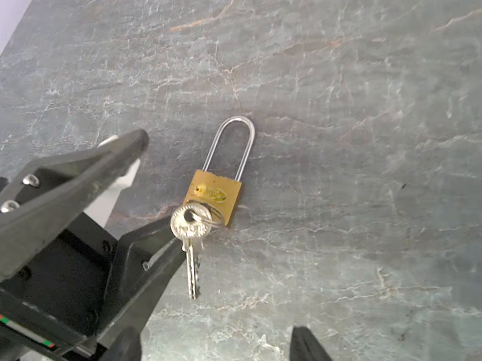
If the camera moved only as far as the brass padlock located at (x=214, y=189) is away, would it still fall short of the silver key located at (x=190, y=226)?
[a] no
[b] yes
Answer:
a
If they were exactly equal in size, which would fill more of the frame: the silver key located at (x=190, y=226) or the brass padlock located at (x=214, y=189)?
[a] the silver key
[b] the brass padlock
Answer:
a
